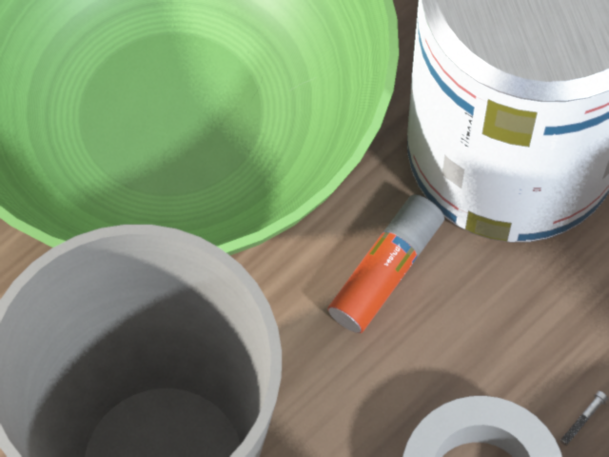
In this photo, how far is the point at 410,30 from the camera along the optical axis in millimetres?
621

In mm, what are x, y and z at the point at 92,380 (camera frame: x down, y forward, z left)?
(48, 538, 67)

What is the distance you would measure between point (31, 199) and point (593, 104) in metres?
0.192

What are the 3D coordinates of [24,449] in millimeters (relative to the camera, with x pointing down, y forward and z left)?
(61, 471, 77)

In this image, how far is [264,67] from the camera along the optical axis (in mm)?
610

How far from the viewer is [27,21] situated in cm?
60.3

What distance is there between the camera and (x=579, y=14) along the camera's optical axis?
1.626ft

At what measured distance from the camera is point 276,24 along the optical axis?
610mm

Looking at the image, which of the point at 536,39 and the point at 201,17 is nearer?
the point at 536,39

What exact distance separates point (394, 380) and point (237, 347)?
79mm

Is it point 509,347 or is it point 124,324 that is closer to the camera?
point 124,324

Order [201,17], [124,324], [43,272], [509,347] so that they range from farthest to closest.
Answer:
1. [201,17]
2. [509,347]
3. [124,324]
4. [43,272]

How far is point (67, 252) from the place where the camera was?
47.7 cm

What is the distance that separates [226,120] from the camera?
60.3 cm

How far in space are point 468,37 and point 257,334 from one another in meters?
0.105

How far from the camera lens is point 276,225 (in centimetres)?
53.2

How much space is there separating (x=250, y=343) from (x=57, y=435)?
0.074 m
